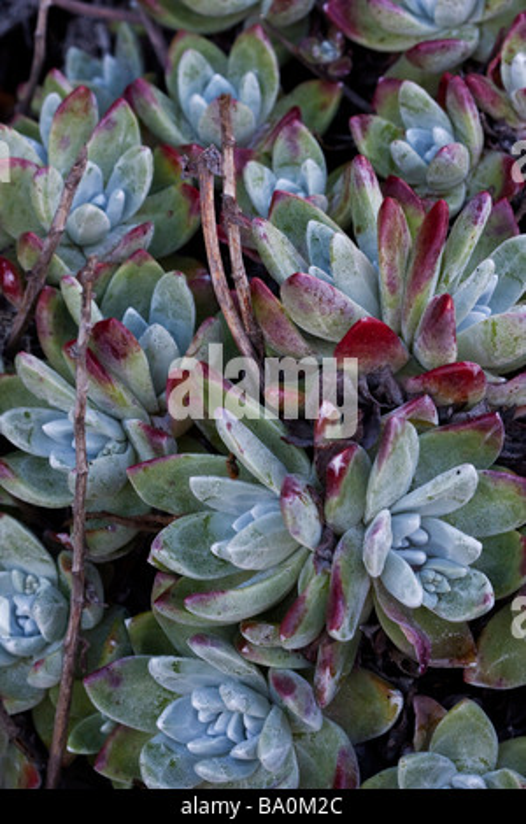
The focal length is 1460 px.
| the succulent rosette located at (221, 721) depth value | 45.1 cm |
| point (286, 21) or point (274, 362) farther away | Point (286, 21) |
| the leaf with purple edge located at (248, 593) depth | 44.4 cm |
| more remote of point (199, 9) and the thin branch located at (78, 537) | Point (199, 9) |
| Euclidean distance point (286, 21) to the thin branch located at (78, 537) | 23.1 cm |
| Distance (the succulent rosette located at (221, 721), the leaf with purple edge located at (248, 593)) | 4.2 cm |
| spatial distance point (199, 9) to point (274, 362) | 17.2 cm |
